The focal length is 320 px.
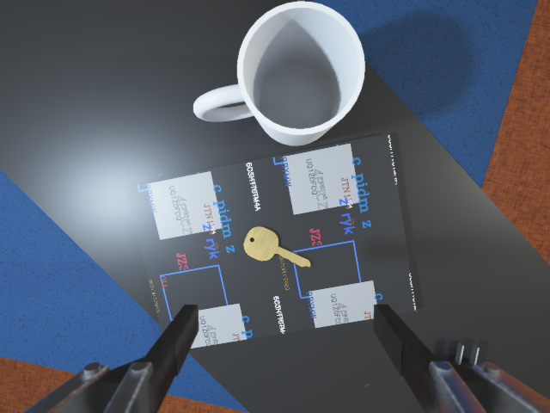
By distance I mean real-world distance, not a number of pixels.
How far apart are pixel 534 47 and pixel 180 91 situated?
1167 millimetres

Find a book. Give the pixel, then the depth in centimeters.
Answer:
[308, 219], 27.0 centimeters

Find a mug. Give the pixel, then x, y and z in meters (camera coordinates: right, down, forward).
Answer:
(292, 74), at (0.014, -0.107, 0.261)

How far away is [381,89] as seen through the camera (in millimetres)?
263

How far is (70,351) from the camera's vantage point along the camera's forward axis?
306mm

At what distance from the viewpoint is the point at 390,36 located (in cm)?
25.9

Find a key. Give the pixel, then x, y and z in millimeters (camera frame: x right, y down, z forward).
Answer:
(269,247), at (-5, 34, 271)

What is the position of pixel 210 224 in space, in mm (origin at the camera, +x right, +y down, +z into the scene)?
(-55, 16, 274)

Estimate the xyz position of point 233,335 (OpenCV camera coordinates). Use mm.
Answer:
(-37, 114, 285)

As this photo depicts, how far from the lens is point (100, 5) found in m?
0.26

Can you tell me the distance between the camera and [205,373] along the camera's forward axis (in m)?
0.30

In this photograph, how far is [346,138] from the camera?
0.884 ft

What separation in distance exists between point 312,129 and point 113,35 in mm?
206

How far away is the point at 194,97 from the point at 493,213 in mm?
270

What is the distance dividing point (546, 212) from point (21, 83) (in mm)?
1322

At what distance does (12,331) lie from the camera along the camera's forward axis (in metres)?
0.30

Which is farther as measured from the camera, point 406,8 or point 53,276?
point 53,276

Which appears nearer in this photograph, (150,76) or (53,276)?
(150,76)

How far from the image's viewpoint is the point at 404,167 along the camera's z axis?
270 millimetres

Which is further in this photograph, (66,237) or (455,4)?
(66,237)
